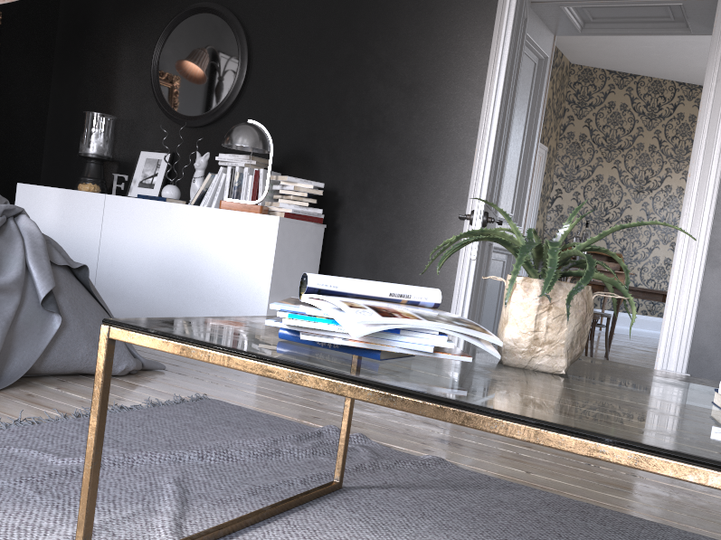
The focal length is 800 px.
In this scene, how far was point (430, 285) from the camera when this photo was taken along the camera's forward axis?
5.13 m

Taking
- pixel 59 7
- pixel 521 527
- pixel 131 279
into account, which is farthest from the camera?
pixel 59 7

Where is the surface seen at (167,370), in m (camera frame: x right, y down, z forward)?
(-1.00, 0.52, 4.10)

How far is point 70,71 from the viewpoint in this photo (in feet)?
22.0

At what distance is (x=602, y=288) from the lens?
6.68m

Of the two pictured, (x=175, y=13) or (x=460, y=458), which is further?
(x=175, y=13)

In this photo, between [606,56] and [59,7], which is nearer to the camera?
[59,7]

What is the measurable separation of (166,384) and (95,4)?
4132mm

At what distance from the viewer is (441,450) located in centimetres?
326

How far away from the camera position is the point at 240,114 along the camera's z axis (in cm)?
587

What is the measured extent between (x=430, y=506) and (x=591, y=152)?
10.7 metres

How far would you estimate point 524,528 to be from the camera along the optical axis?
2392 millimetres

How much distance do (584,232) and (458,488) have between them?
9.80 m

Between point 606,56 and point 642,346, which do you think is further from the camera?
point 606,56

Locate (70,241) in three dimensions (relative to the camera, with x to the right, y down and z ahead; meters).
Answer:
(-2.09, -0.21, 5.72)

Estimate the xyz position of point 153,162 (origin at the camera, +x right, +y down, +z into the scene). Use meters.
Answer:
(-1.60, -0.83, 6.19)

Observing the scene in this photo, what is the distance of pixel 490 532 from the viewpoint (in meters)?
2.31

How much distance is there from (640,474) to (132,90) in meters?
4.81

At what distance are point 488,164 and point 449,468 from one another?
5.23ft

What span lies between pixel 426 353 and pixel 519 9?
3309mm

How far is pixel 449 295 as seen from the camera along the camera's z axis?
5.06 m

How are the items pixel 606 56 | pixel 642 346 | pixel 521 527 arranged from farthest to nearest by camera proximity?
1. pixel 606 56
2. pixel 642 346
3. pixel 521 527

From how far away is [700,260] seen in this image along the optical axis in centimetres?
438
